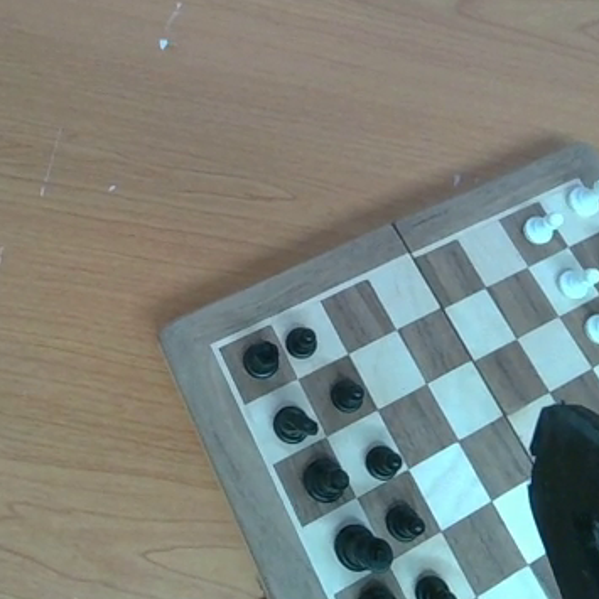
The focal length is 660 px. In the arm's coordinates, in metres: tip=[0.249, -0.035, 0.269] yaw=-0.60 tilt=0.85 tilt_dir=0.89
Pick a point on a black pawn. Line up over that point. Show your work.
Black pawn: pixel (361, 552)
Spot straight below the gripper: (176, 483)
Offset right in the picture ≈ 0.079 m
Offset up in the picture ≈ -0.028 m
Picture right, in the arm's axes = (cos(yaw), sin(yaw)) = (cos(-0.60), sin(-0.60)) = (0.825, -0.565)
Picture up, in the arm's axes = (-sin(yaw), cos(yaw)) = (0.565, 0.825)
Move = offset right × picture right + offset up × picture up = 0.079 × (0.825, -0.565) + (-0.028) × (0.565, 0.825) = (0.049, -0.068) m
Goal = tip + move = (0.249, -0.035) + (0.049, -0.068) = (0.298, -0.103) m
Length of the move = √(0.049² + (-0.068)²) = 0.084 m
Lined up already (within 0.02 m)? 0.084 ≥ 0.02, so no
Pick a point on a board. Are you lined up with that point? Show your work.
Board: pixel (441, 311)
Spot straight below the gripper: (176, 483)
Offset right in the picture ≈ 0.137 m
Offset up in the picture ≈ 0.085 m
Picture right, in the arm's axes = (cos(yaw), sin(yaw)) = (cos(-0.60), sin(-0.60)) = (0.825, -0.565)
Picture up, in the arm's axes = (-sin(yaw), cos(yaw)) = (0.565, 0.825)
Move = offset right × picture right + offset up × picture up = 0.137 × (0.825, -0.565) + 0.085 × (0.565, 0.825) = (0.161, -0.007) m
Goal = tip + move = (0.249, -0.035) + (0.161, -0.007) = (0.410, -0.042) m
Length of the move = √(0.161² + (-0.007)²) = 0.161 m
Lined up (within 0.02 m)? 0.161 ≥ 0.02, so no
